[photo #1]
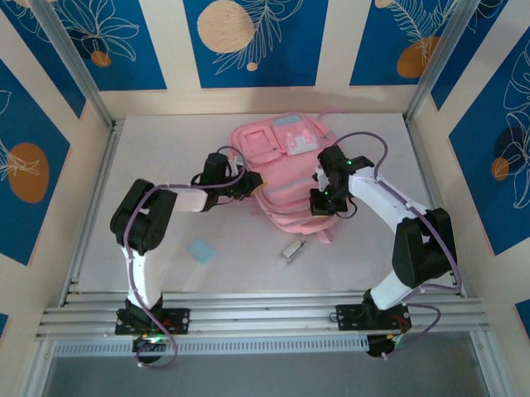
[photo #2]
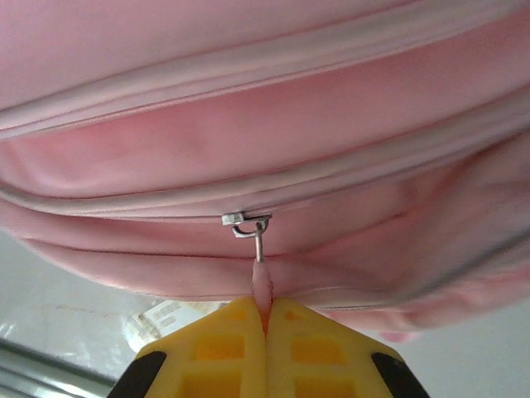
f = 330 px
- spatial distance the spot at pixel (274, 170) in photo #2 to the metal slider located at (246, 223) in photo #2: 0.020m
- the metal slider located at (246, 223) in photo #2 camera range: 0.110m
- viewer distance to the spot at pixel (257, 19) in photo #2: 0.087m
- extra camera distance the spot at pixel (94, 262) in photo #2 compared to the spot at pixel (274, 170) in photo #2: 0.026m
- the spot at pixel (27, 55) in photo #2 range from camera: 0.099m
